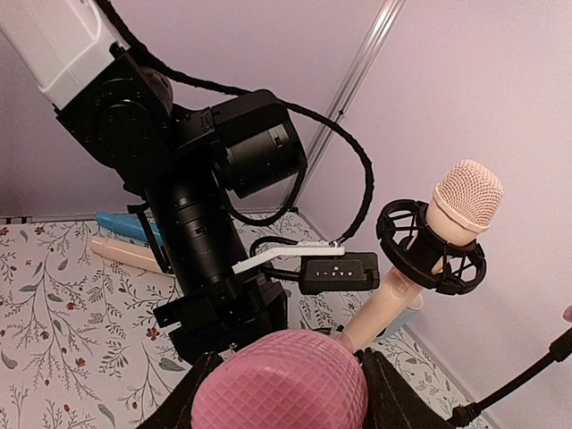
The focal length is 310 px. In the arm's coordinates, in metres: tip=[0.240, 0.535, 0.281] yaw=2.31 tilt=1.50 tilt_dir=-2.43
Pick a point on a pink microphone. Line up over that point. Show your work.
Pink microphone: at (295, 379)
Spot straight below the gripper: (291, 368)
Error right in the image: about -0.011 m
Error up in the image: about -0.021 m
Image right, in the arm's axes = (cos(yaw), sin(yaw)) = (cos(2.31), sin(2.31)) = (-0.674, 0.739)
Image up, in the arm's axes = (-sin(yaw), cos(yaw)) = (-0.739, -0.674)
Move = error right * image right + error up * image up = -0.011 * (-0.674, 0.739) + (-0.021) * (-0.739, -0.674) = (0.023, 0.006) m
New position = tip + move = (0.240, 0.535) + (0.023, 0.006) = (0.263, 0.541) m
Length of the move = sqrt(0.023^2 + 0.006^2) = 0.024 m
Lined up already (within 0.02 m)? 0.024 >= 0.02, so no
